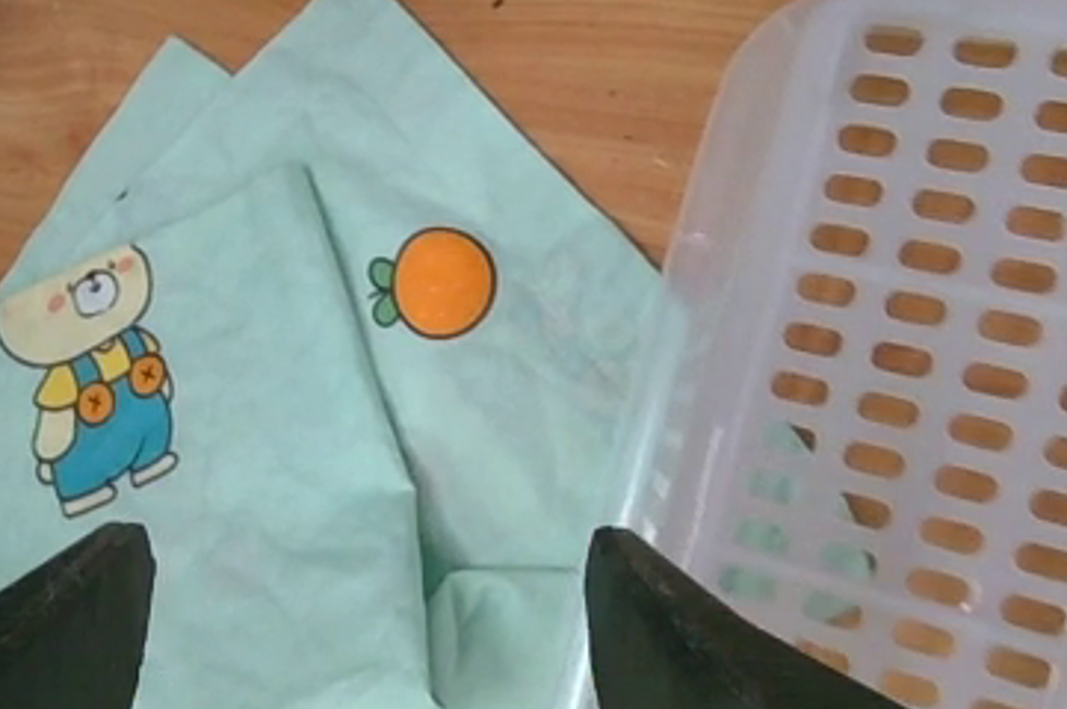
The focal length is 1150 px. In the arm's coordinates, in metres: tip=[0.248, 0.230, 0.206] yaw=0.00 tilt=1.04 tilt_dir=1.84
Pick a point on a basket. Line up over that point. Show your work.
Basket: pixel (1024, 240)
Going straight down, the gripper lands at: (673, 552)
Gap right in the image ≈ 0.085 m
Gap up in the image ≈ 0.055 m
Image right, in the arm's axes = (cos(yaw), sin(yaw)) = (cos(0.00), sin(0.00)) = (1.000, 0.000)
Image up, in the arm's axes = (-sin(yaw), cos(yaw)) = (0.000, 1.000)
Move = gap right × image right + gap up × image up = 0.085 × (1.000, 0.000) + 0.055 × (0.000, 1.000) = (0.085, 0.055) m
New position = tip + move = (0.248, 0.230) + (0.085, 0.055) = (0.333, 0.285) m
Length of the move = √(0.085² + 0.055²) = 0.101 m
Lined up before the move (within 0.02 m)? 0.101 ≥ 0.02, so no
